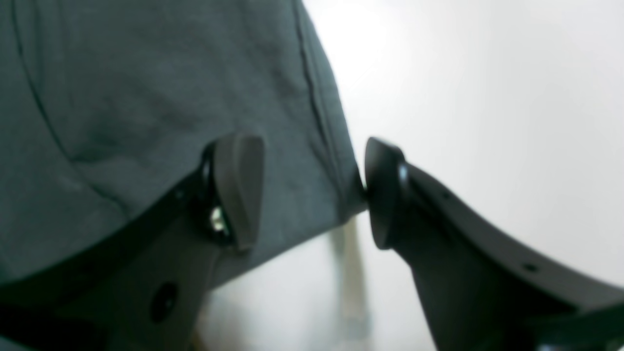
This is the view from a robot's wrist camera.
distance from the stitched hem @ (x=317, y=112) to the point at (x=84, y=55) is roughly 101 mm
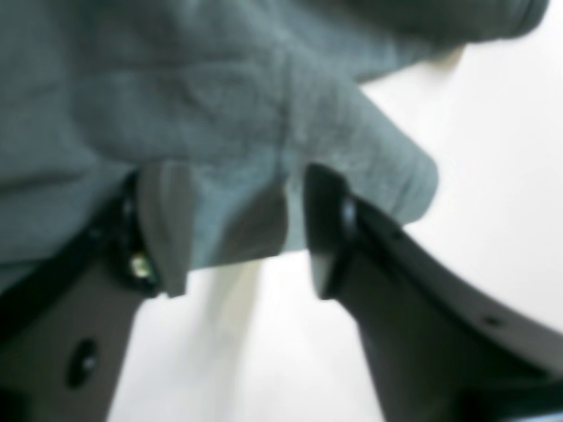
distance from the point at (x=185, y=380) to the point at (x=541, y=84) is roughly 220 mm
